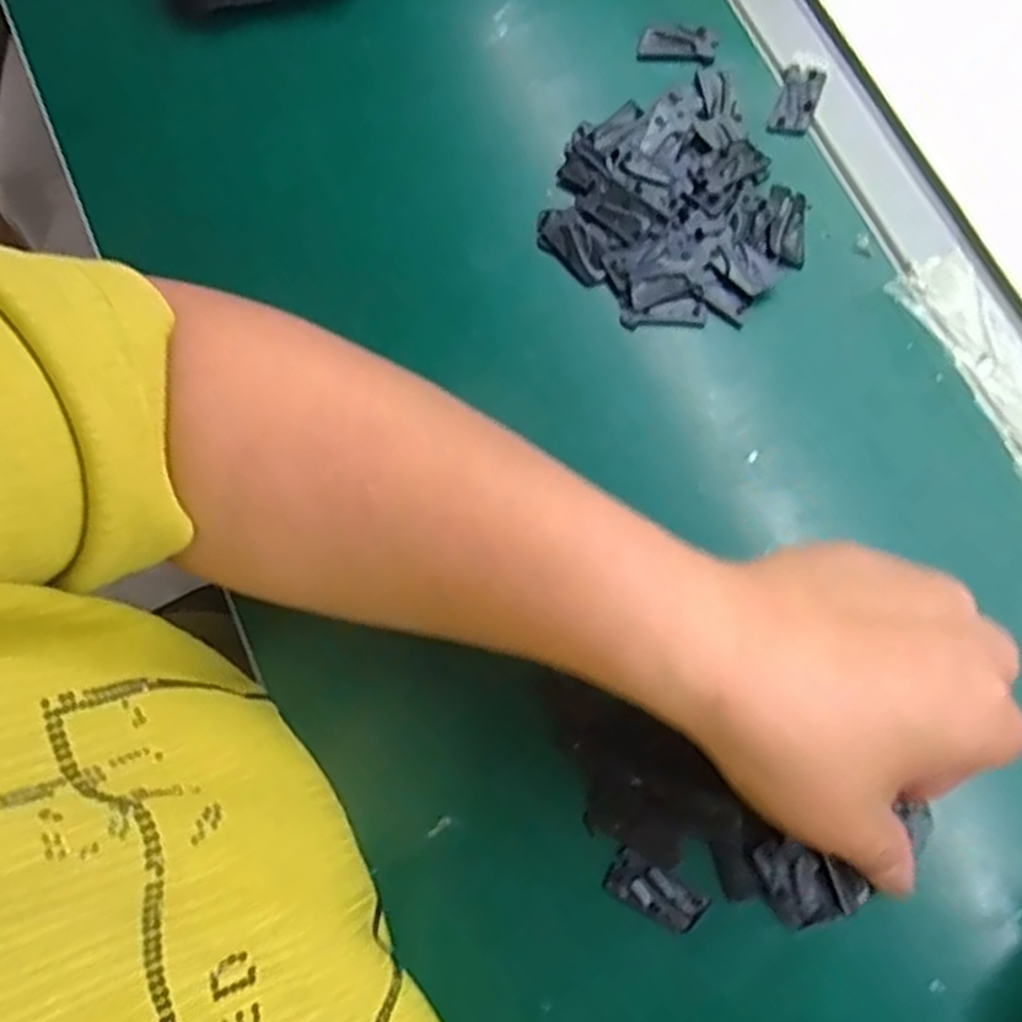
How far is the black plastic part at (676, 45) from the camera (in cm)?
39.7
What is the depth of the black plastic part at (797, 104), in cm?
38.8
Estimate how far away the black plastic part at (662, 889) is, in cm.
31.4
